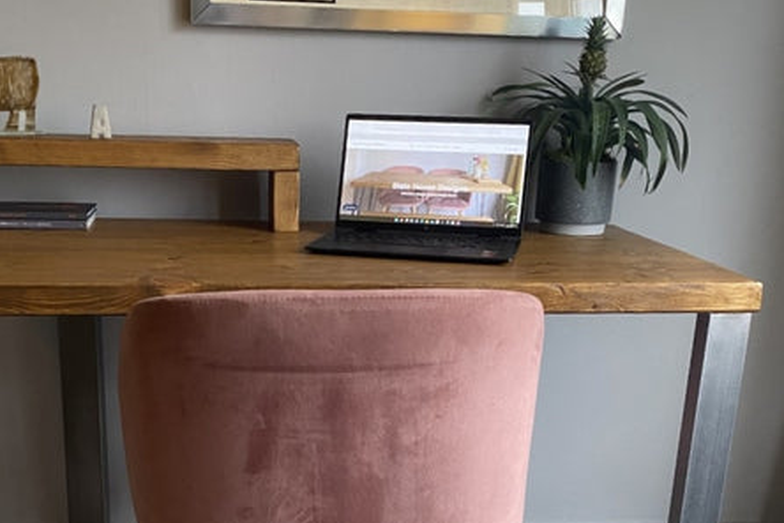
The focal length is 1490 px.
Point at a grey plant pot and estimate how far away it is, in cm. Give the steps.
Pixel: (574, 198)
Opposite edges: (535, 198), (613, 198)
Apparent size = 613 - 535 = 78 px
Actual size ≈ 13.6 cm
Distance from the camera = focal length * actual size / apparent size = 1490 * 13.6 / 78 = 259.8 cm
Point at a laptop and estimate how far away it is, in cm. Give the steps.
Pixel: (429, 188)
Opposite edges: (338, 197), (525, 177)
Apparent size = sqrt((525 - 338)^2 + (197 - 177)^2) = 188 px
Actual size ≈ 32.3 cm
Distance from the camera = focal length * actual size / apparent size = 1490 * 32.3 / 188 = 256.0 cm
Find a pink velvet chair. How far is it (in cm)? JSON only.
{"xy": [327, 465], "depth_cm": 198.9}
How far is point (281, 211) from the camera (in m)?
2.59
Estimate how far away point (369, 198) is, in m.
2.56
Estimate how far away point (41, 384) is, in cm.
283.6
